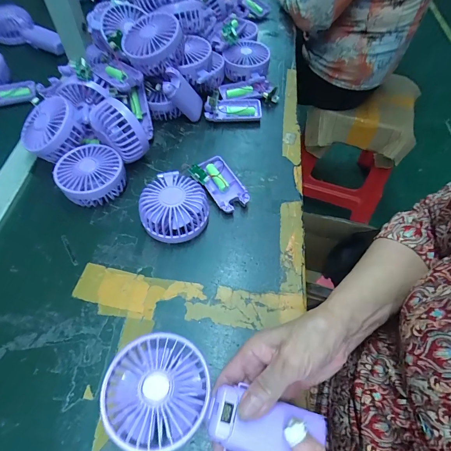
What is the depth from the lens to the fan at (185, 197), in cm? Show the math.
Edge pixels: (142, 226), (232, 170)
True size parallel to the image plane ~ 13.8 cm
Size in pixels = sqrt((232 - 142)**2 + (226 - 170)**2) = 106 px
Focal length ~ 300 px
Distance = focal length * true size / size in pixels = 300 * 13.8 / 106 = 39.1 cm
